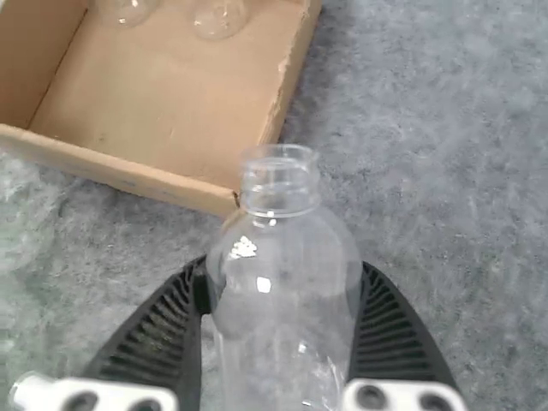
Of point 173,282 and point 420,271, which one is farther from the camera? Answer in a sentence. Ranking point 420,271 and point 173,282 by depth, the farther comes out as point 420,271.
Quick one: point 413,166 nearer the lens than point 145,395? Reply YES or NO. NO
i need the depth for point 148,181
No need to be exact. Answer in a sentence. In camera coordinates, point 148,181 has a depth of 17 centimetres.
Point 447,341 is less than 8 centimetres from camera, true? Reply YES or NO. NO
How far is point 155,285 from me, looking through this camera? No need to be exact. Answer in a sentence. Point 155,285 sits 21 centimetres from the camera.
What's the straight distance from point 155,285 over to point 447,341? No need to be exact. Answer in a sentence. In the real scene, point 155,285 and point 447,341 are separated by 15 centimetres, point to point.
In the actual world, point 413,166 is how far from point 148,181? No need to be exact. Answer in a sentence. Point 413,166 and point 148,181 sit about 14 centimetres from each other.
